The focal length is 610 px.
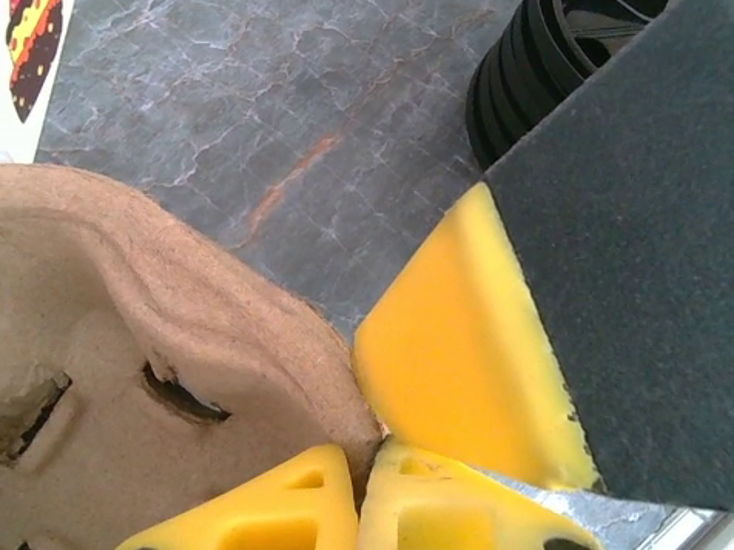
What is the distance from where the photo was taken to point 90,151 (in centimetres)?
20.9

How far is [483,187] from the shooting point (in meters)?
0.069

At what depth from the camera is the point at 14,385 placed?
4.71 inches

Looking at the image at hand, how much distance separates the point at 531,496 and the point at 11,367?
0.172 m

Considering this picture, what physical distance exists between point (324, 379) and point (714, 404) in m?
0.053

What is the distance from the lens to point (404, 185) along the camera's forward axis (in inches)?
9.53

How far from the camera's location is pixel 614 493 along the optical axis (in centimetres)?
6.1

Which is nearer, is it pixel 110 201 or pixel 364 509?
pixel 364 509

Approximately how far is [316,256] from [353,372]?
13.0 centimetres

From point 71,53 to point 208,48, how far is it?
5.0 centimetres

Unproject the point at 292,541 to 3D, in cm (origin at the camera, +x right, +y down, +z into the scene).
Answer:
(-0.9, 3.2, 7.4)

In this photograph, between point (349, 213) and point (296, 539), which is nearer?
point (296, 539)

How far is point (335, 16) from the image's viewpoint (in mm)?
257

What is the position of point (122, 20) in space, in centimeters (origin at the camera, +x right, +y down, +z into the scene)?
(-9.4, -9.8, 22.8)

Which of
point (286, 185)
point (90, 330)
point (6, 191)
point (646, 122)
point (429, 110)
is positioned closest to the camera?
point (646, 122)

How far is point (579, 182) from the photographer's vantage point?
0.064 metres

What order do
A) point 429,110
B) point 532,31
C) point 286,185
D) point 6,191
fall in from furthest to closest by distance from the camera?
point 429,110 → point 286,185 → point 532,31 → point 6,191

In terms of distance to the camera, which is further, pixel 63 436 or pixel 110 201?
pixel 63 436

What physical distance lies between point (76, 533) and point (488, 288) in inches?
4.40

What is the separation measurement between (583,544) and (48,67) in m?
0.217

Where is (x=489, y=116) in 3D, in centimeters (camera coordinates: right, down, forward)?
(4.6, -5.9, 22.3)

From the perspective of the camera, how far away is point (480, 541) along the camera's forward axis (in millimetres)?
73

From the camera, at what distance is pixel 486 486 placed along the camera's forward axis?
3.00 inches
